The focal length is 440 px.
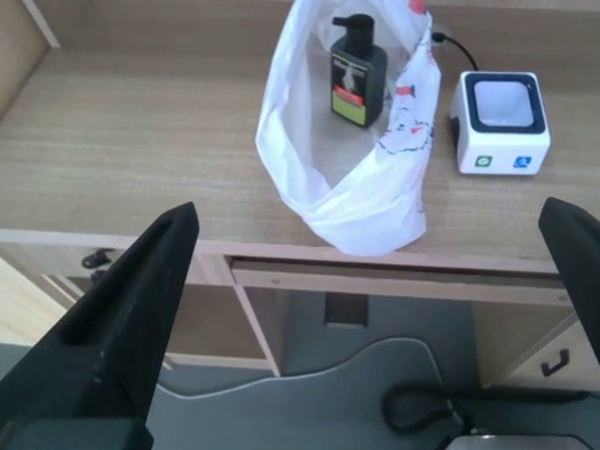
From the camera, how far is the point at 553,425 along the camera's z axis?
100.6 cm

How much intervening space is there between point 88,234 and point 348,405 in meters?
0.774

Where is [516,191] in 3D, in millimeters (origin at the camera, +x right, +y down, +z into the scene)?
(254, -39, 508)

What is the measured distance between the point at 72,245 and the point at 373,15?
465 mm

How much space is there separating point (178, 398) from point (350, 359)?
43.2 cm

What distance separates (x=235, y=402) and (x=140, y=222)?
0.710 m

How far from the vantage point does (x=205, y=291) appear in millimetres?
1108

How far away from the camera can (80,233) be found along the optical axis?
0.504 m

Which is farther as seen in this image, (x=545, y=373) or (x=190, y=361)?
(x=190, y=361)

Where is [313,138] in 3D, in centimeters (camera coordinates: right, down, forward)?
(1.7, -10.8, 56.1)

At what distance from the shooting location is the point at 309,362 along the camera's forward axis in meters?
1.113

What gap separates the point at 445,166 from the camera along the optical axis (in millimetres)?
535

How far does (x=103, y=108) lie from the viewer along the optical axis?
0.618 meters

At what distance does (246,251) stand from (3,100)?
0.427 meters

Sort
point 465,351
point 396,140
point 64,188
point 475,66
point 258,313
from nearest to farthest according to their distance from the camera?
point 396,140
point 64,188
point 475,66
point 258,313
point 465,351

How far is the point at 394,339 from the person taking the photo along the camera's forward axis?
44.63 inches

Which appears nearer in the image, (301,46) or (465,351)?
(301,46)

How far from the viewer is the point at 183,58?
0.673m

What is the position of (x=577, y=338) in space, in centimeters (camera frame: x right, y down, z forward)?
(45.2, 18.5, 69.0)

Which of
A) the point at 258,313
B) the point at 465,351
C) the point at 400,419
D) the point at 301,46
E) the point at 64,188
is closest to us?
the point at 301,46

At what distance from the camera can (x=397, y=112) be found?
0.480 m

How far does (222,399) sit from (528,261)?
0.848m

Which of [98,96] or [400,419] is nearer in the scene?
[98,96]
